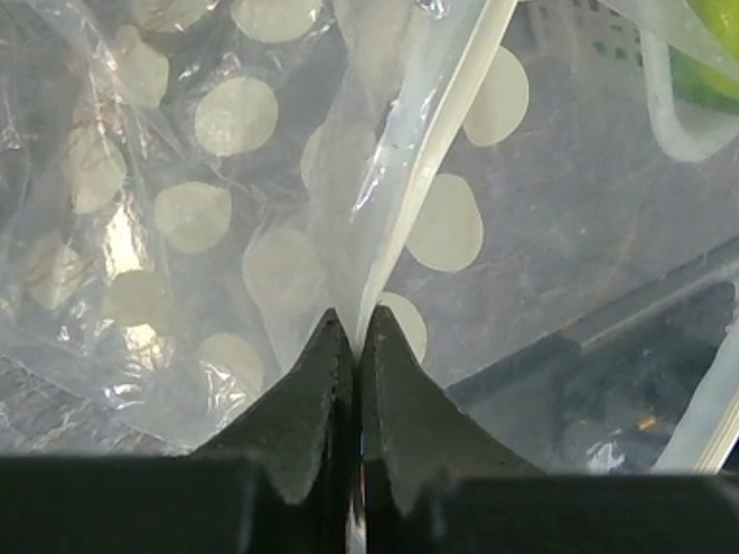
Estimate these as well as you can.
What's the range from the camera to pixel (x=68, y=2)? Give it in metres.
about 0.256 metres
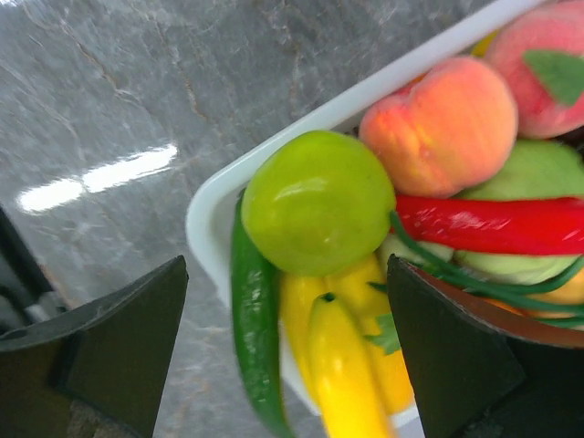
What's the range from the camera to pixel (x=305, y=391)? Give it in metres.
about 0.243 metres
